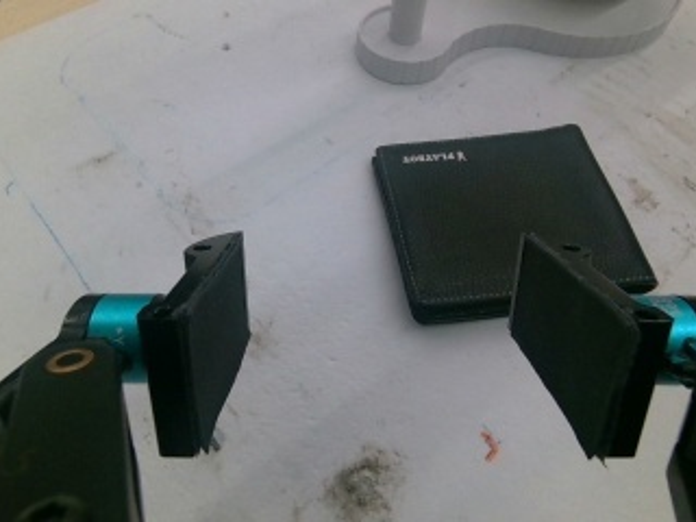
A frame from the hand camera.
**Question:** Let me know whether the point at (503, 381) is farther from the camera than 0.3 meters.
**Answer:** No.

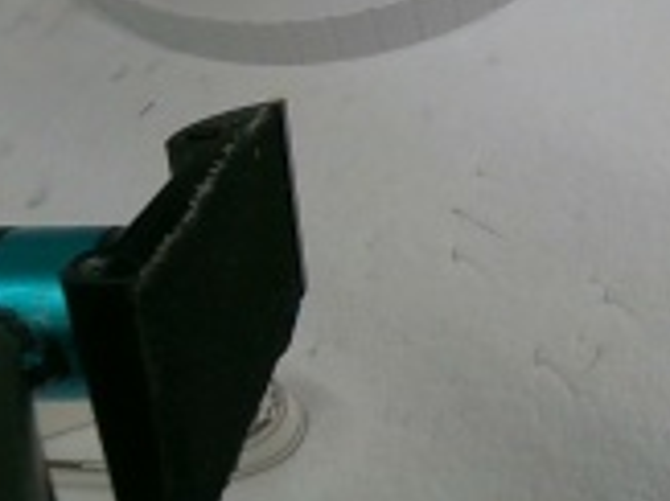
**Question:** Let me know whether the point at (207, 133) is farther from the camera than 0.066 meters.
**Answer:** Yes.

